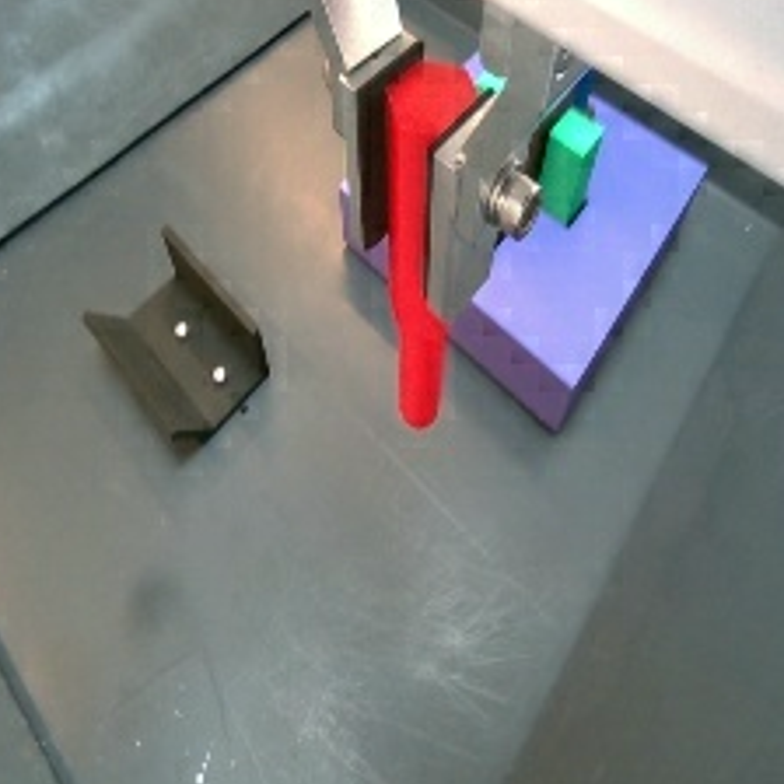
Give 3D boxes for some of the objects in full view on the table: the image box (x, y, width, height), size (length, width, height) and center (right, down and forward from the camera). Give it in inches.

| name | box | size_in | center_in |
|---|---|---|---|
| black metal bracket | [84, 228, 186, 216] | [4.8, 3.4, 1.8] | [-6.7, -1.3, 17.0] |

